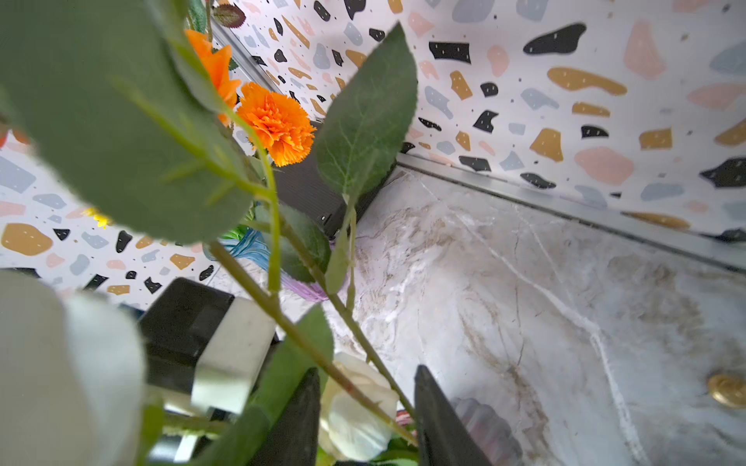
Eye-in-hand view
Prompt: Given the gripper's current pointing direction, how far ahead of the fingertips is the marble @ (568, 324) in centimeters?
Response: I'd say 17.2 cm.

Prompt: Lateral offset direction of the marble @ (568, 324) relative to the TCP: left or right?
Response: Going by the photo, right.

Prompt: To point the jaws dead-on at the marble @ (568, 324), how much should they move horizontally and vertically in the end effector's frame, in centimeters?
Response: Shift 23.8 cm to the right and 14.4 cm down.

